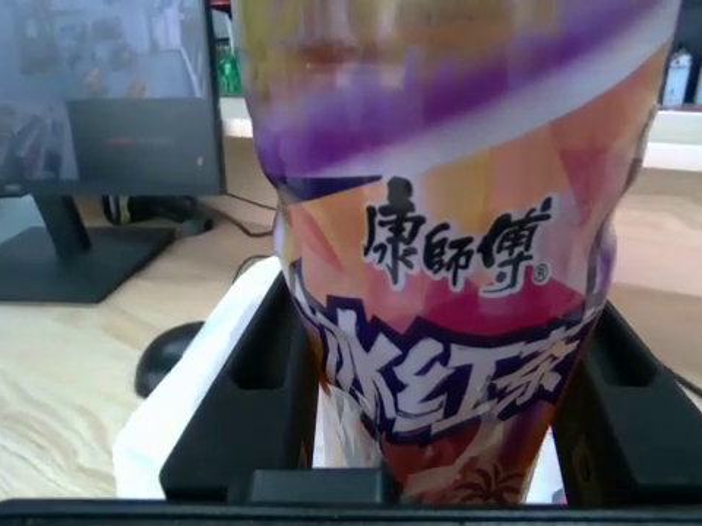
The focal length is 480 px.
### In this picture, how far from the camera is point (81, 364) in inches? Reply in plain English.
That's 17.7 inches.

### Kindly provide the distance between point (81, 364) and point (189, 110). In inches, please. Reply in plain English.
~10.6 inches

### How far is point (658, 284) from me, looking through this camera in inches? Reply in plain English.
That's 18.7 inches.

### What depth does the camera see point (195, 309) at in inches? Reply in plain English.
Maybe 20.4 inches.

